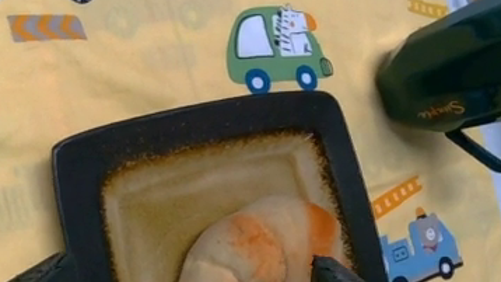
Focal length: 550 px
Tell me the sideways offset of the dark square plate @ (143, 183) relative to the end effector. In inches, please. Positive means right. -1.2
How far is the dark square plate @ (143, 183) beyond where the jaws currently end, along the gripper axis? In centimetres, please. 11.2
